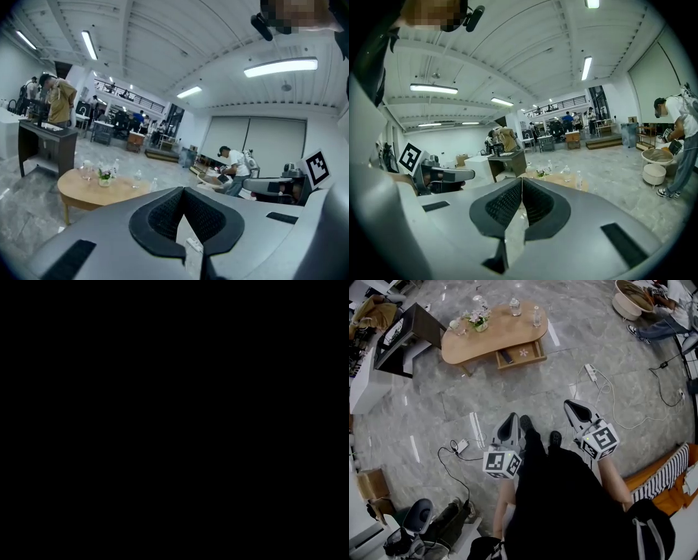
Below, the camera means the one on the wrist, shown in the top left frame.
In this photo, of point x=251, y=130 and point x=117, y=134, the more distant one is point x=117, y=134.
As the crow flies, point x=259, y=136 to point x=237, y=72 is one hundred ninety-one centimetres.
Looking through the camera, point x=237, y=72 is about one hundred forty-nine centimetres away.
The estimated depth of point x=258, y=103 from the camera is two hundred nine centimetres.
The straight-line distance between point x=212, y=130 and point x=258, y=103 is two hundred four centimetres.
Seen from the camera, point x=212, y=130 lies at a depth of three hundred seventy-seven centimetres.
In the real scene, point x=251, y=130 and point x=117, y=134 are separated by five hundred forty-five centimetres, point to point.
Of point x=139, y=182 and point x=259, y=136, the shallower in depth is point x=139, y=182.
